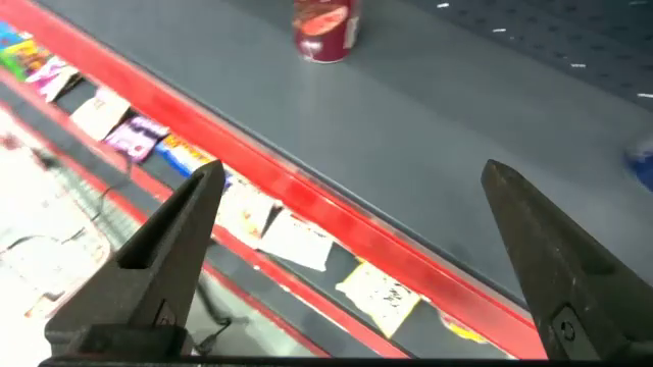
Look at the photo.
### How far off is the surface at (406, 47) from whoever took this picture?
around 38.6cm

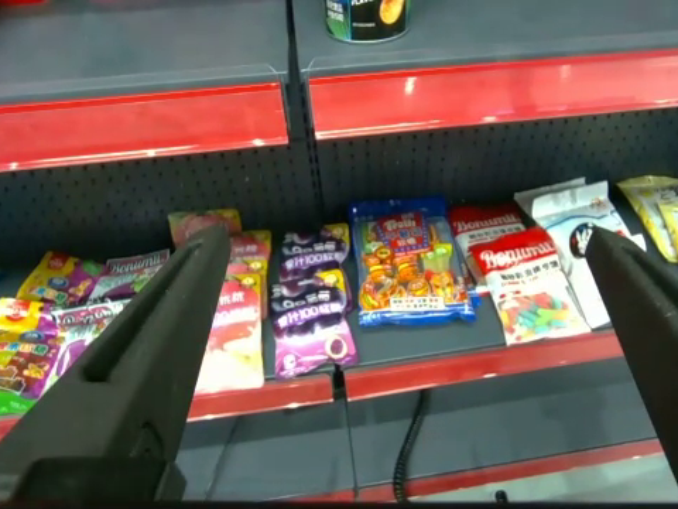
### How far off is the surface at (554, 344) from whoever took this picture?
around 61.9cm

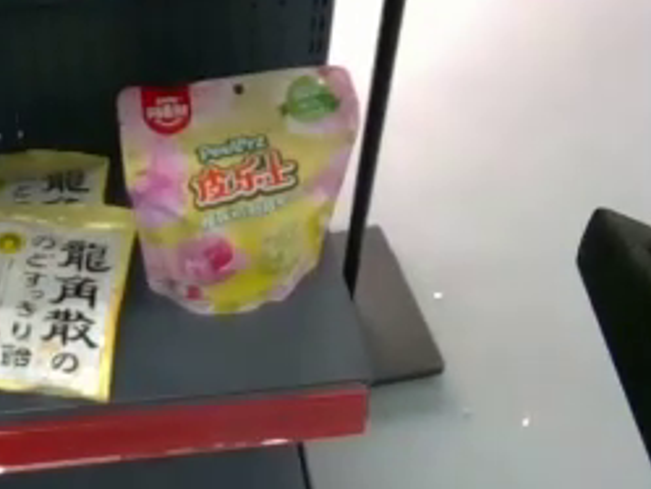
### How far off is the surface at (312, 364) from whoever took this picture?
around 69.2cm

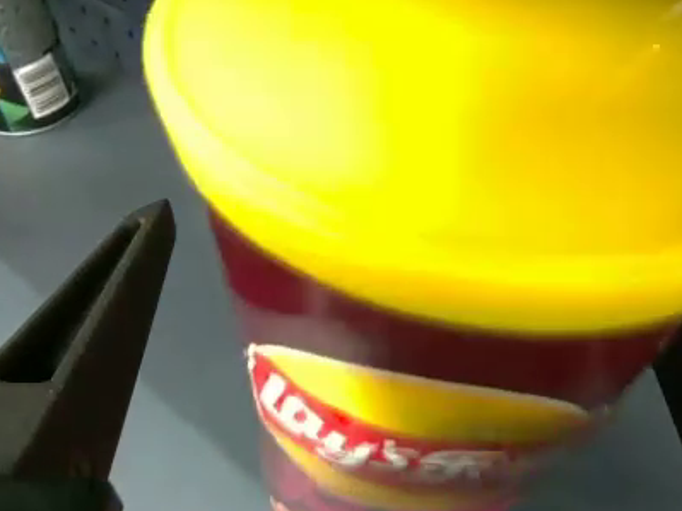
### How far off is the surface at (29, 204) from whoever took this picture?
around 31.9cm

